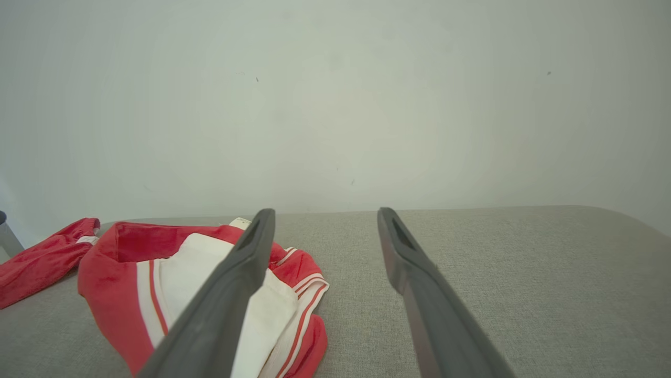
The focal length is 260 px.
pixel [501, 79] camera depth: 46.7 centimeters
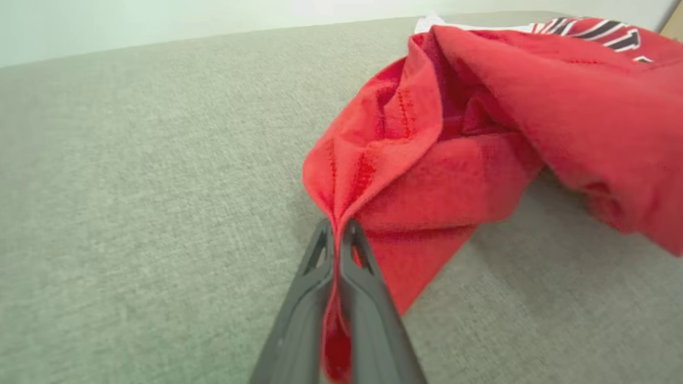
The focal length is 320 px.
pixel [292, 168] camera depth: 15.7 centimeters
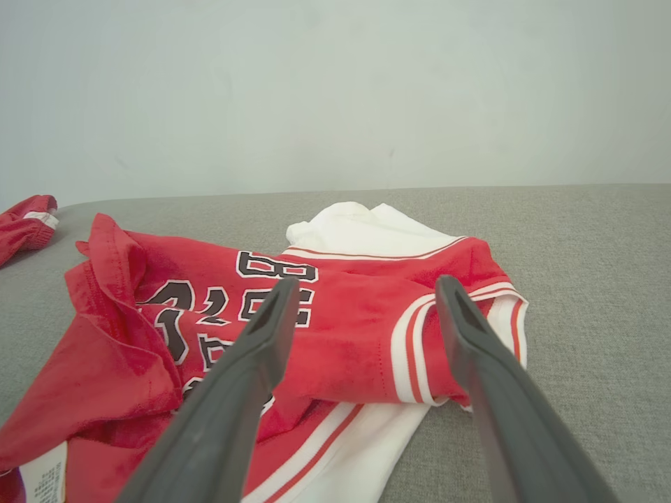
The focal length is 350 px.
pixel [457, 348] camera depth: 8.2 centimeters
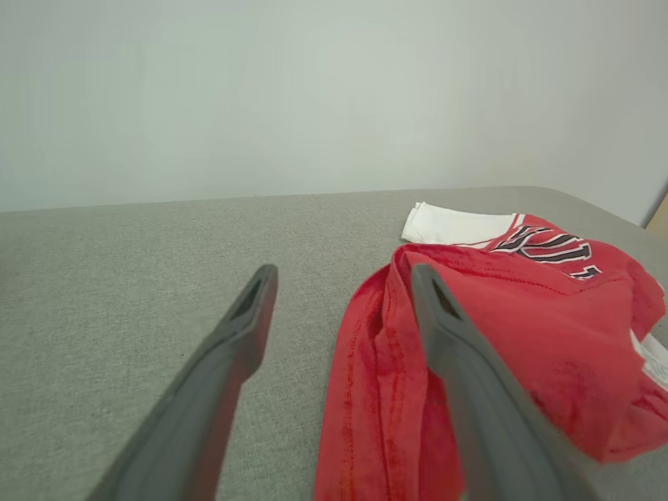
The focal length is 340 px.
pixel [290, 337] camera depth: 20.8 centimeters
